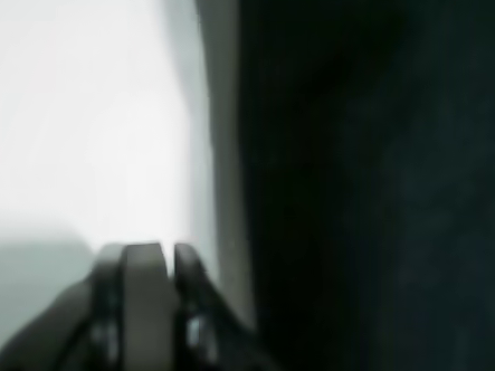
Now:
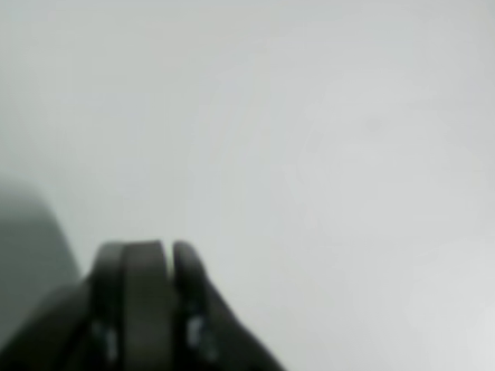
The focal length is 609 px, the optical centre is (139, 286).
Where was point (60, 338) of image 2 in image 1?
on the gripper
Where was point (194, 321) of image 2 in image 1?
on the gripper
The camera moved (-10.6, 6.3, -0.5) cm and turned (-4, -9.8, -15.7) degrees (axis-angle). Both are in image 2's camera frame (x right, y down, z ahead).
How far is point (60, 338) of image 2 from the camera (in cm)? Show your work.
Same point in image 1: it moves with the camera, so can't triangulate
Depth ≈ 9.1 cm
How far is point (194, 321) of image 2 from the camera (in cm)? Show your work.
Same point in image 1: it moves with the camera, so can't triangulate
Depth ≈ 9.5 cm
